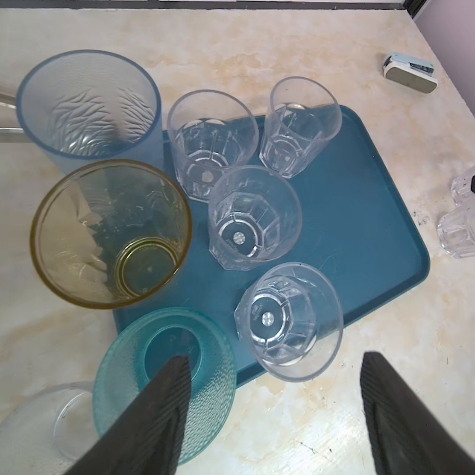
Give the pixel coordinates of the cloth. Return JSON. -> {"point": null}
Locate the teal-blue tray with one point. Return JSON. -> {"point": [360, 231]}
